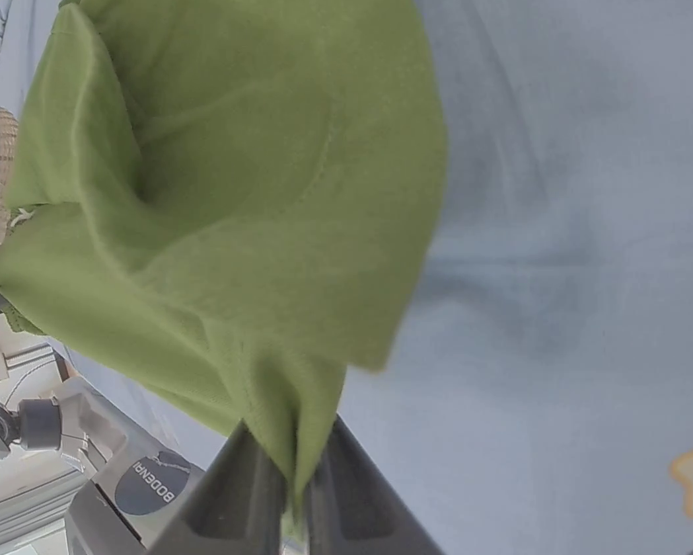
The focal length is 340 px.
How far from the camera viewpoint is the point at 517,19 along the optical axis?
0.074m

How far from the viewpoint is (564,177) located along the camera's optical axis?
0.268ft

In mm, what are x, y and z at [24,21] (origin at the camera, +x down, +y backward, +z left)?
(-479, -354, 601)

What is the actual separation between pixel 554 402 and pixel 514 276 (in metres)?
0.041

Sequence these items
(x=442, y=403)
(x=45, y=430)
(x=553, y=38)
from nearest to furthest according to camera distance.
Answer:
(x=553, y=38)
(x=442, y=403)
(x=45, y=430)

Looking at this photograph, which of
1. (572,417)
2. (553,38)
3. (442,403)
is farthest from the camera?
(442,403)

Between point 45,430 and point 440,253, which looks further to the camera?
point 45,430

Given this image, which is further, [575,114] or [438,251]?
[438,251]

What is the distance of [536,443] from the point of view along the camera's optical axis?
0.339ft

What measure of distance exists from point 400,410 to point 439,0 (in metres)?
0.138

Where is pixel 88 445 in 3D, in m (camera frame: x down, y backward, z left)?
(0.254, -0.381, 0.352)

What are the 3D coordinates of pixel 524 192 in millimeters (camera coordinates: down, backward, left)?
(-22, -88, -49)

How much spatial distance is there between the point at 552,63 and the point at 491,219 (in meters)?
0.045

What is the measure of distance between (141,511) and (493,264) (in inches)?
12.70

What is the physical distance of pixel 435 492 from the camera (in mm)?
130

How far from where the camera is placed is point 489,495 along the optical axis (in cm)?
11.7

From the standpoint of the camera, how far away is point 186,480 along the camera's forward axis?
10.30 inches

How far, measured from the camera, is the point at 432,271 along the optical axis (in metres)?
0.108

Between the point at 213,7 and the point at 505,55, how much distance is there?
0.106 m

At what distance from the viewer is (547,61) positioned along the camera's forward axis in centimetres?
7.4

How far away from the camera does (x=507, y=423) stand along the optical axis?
0.107 m

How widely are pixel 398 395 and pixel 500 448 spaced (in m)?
0.041
